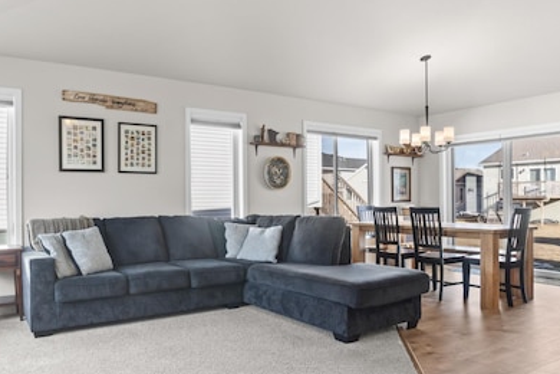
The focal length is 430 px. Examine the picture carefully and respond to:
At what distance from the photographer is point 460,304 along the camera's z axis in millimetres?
4929

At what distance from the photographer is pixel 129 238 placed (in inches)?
172

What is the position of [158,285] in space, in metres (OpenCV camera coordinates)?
(-1.13, 0.91, 3.85)

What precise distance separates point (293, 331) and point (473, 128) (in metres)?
5.13

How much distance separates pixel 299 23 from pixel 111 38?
194 centimetres

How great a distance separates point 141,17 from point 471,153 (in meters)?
5.73

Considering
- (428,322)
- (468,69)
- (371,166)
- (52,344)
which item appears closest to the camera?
(52,344)

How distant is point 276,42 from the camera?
16.2 feet

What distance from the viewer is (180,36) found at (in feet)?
14.5

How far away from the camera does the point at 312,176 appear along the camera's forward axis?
6.62 meters

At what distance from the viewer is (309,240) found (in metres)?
4.48

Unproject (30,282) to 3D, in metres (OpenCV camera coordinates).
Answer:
(-2.07, 0.79, 3.30)

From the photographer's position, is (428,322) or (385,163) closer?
(428,322)

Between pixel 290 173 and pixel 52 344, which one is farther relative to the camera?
pixel 290 173

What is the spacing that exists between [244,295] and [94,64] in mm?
2952

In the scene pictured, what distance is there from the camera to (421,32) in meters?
5.28

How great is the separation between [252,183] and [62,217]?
252cm

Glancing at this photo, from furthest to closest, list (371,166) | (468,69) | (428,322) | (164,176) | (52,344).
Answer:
(371,166) > (468,69) > (164,176) > (428,322) > (52,344)

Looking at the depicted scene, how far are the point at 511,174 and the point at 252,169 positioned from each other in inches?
158

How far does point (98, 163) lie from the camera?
179 inches

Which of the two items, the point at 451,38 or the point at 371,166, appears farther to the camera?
the point at 371,166

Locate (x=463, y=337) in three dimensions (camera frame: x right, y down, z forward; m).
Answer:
(1.45, 1.23, 3.73)

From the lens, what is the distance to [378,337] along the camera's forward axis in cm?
358
